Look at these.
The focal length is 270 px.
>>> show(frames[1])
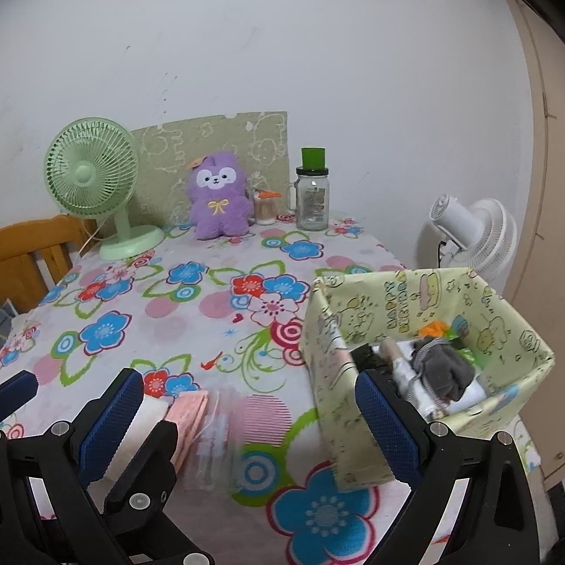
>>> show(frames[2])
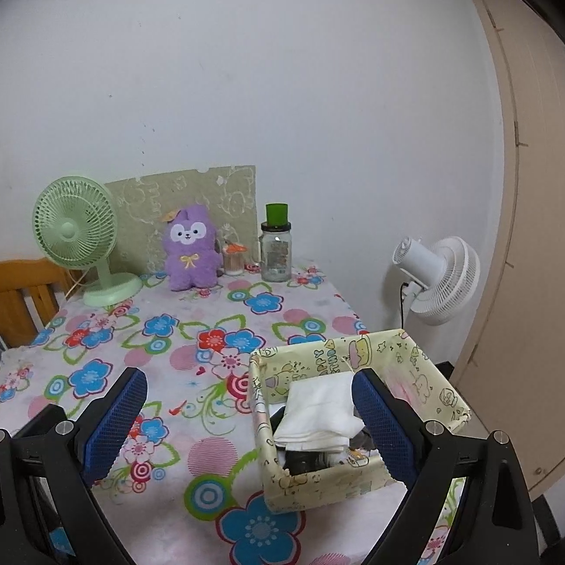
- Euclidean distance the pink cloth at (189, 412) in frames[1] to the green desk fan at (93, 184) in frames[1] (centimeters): 45.0
